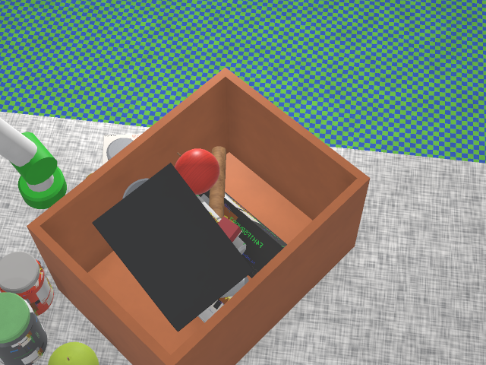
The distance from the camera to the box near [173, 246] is four feet.
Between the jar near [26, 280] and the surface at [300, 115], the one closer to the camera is the jar near [26, 280].
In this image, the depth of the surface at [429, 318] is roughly four feet.
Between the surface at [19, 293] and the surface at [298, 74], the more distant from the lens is the surface at [298, 74].
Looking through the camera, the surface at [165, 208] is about four feet away.
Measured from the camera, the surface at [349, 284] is four feet away.
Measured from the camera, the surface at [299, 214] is five feet away.
